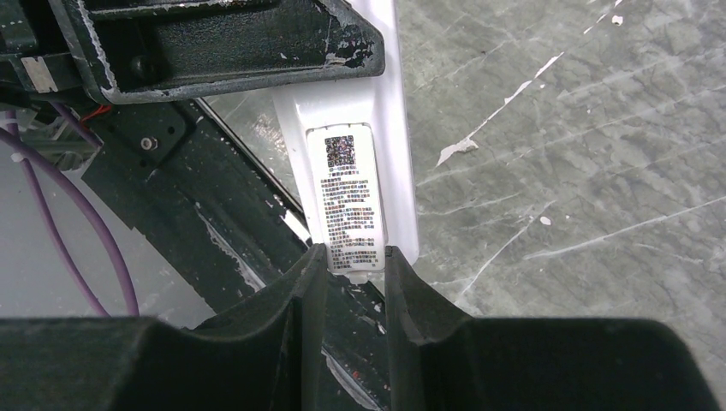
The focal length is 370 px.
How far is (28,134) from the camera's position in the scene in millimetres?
322

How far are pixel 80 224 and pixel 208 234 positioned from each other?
0.131 meters

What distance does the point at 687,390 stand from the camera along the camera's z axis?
29mm

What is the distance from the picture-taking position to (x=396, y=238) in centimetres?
15.9

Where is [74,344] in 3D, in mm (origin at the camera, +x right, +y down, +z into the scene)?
(-26, 12, 32)

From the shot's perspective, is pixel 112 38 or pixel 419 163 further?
pixel 419 163

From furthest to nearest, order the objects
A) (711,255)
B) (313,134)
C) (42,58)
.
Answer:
1. (711,255)
2. (313,134)
3. (42,58)

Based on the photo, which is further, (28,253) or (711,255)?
(28,253)

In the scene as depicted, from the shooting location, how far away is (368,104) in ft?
0.423

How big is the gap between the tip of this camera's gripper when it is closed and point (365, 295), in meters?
0.168

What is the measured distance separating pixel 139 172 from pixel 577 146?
0.351m

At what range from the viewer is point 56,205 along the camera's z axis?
13.38 inches

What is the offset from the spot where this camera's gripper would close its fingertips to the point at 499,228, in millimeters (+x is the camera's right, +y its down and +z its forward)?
(104, 0, 132)

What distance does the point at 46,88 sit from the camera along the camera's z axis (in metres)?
0.101

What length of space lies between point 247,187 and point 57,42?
8.12 inches

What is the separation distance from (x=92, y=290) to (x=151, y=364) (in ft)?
1.319

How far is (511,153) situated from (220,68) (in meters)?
0.216

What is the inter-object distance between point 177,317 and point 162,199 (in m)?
0.109

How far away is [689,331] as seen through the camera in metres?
0.270

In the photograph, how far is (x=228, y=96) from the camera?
30.0 centimetres

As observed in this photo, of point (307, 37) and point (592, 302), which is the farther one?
point (592, 302)

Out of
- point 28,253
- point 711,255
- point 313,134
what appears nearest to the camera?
point 313,134

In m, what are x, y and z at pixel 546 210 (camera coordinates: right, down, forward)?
(0.130, 0.005, 0.273)

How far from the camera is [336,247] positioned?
14.8cm

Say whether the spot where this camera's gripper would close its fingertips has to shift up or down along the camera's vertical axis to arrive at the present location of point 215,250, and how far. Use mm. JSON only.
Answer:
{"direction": "down", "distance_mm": 21}

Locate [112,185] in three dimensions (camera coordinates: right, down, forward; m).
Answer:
(-0.227, -0.016, 0.325)

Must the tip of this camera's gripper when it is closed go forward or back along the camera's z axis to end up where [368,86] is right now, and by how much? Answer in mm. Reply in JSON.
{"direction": "back", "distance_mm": 22}
